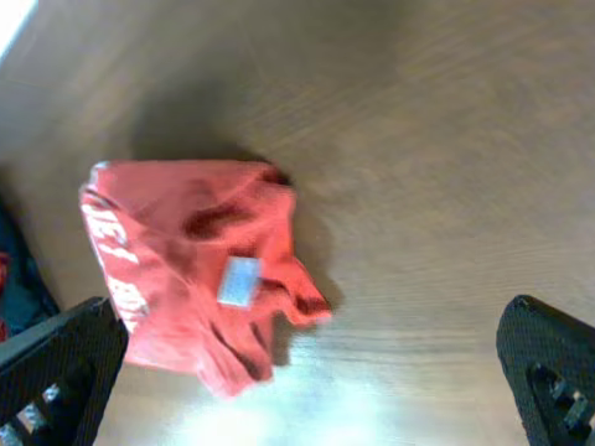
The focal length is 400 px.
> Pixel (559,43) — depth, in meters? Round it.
0.18 m
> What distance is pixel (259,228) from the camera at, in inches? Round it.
12 in
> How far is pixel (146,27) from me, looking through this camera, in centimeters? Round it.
34 cm
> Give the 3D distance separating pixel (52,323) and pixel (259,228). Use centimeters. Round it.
22 cm
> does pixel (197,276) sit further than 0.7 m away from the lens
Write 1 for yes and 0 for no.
0
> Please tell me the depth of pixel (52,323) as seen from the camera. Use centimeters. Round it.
8 cm
